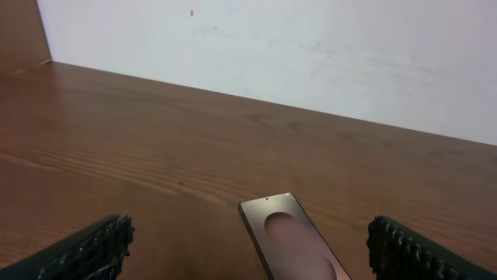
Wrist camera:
On which side, left or right, of the fingers is the phone seen at [297, 257]? right
Along the gripper's pointing direction, would the phone seen at [297, 257] lie beyond a 210mm advance? Return a boolean. false
